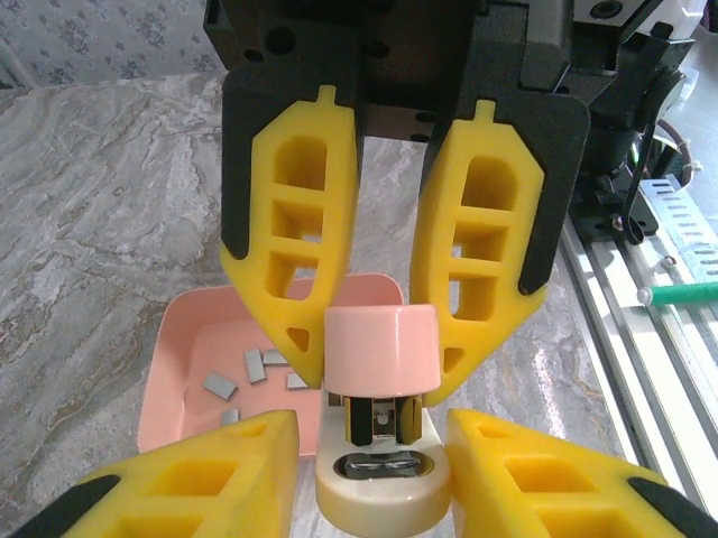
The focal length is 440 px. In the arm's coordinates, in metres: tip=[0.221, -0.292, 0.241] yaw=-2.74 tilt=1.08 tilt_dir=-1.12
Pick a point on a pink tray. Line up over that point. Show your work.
Pink tray: at (208, 330)
Spot straight below the gripper: (370, 435)
Offset right in the image ≈ -0.157 m
Offset up in the image ≈ 0.150 m
Image right, in the arm's axes = (cos(yaw), sin(yaw)) = (cos(-2.74), sin(-2.74)) = (-0.920, -0.391)
Image up, in the arm's axes = (-sin(yaw), cos(yaw)) = (0.391, -0.920)
Move = offset right · image right + offset up · image up = -0.157 · (-0.920, -0.391) + 0.150 · (0.391, -0.920) = (0.203, -0.077) m
Target = tip + move = (0.221, -0.292) + (0.203, -0.077) = (0.424, -0.369) m
Distance to move = √(0.203² + (-0.077)²) = 0.217 m
Lined up before the move (within 0.02 m)? 0.217 ≥ 0.02, so no
